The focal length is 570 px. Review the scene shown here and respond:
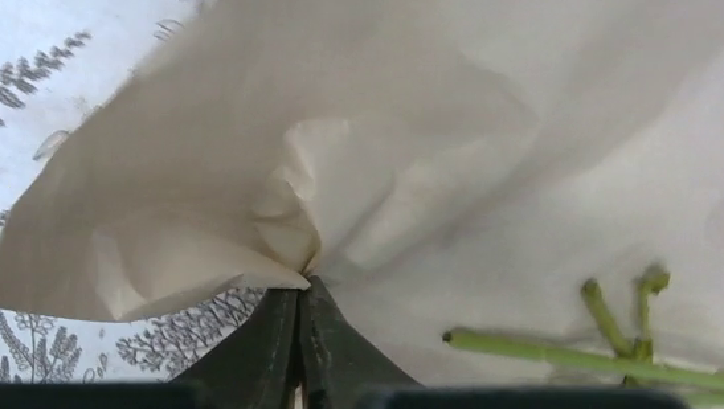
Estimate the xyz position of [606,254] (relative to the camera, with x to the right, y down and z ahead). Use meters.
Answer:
(0.073, 0.015, 0.179)

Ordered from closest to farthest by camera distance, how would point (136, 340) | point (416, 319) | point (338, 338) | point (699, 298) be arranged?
point (338, 338) → point (136, 340) → point (416, 319) → point (699, 298)

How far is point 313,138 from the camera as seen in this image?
5.36 inches

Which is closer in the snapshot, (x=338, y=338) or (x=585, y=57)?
(x=338, y=338)

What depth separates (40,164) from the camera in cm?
12.4

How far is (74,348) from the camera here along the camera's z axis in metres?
0.142

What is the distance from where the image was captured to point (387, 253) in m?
0.153

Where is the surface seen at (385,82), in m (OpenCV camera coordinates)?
(0.005, -0.029, 0.137)

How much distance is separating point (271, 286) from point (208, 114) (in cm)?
4.1

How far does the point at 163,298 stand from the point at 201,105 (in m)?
0.043

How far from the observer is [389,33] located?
0.440 feet

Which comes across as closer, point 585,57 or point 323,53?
point 323,53

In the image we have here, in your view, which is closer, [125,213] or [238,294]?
[125,213]

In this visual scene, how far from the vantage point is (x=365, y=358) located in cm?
8.9

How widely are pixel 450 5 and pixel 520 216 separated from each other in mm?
62

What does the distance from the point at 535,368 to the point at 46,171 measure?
0.503ft

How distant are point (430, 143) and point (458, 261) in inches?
1.55

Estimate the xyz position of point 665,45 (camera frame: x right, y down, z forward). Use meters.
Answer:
(0.078, -0.041, 0.158)

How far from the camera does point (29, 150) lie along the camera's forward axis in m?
0.122

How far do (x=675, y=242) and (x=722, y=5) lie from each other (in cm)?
6.7

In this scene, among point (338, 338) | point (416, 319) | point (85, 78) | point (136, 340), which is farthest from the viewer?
point (416, 319)

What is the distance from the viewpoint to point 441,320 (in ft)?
0.565

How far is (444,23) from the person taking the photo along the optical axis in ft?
0.450
